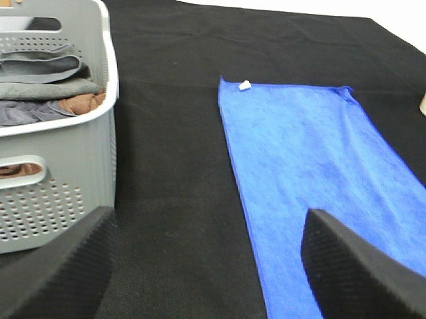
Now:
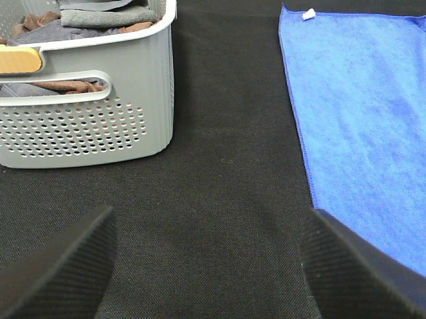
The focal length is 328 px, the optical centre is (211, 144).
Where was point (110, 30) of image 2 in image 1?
[49, 103]
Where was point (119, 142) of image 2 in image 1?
[53, 224]
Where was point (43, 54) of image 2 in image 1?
out of view
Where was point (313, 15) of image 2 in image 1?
[248, 86]
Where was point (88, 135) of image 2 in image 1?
[18, 219]
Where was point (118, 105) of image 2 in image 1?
[53, 187]
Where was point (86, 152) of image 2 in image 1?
[15, 237]
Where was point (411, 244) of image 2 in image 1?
hidden
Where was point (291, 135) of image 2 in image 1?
[234, 202]
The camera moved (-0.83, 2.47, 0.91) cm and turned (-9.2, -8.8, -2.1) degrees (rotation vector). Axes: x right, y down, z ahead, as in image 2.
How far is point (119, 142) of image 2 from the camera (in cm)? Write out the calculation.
In image 1: (53, 224)
Lens distortion: small
With the camera's turn undone = (53, 224) rotated by (9.2, 8.8, 2.1) degrees = (113, 162)
Shift in y = 162 − 142 = 20 px
Pixels from centre = 162 − 144 = 18 px
Depth = (focal length × move down − pixels from centre × move ahead) ÷ shift = (328 × 2.47 − 18 × 0.91) ÷ 20 = (810.16 − 16.38) ÷ 20 = 793.78 ÷ 20 = 39.7 cm
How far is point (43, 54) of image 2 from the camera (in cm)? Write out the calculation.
In image 1: out of view, so can't triangulate
Depth ≈ 28.4 cm
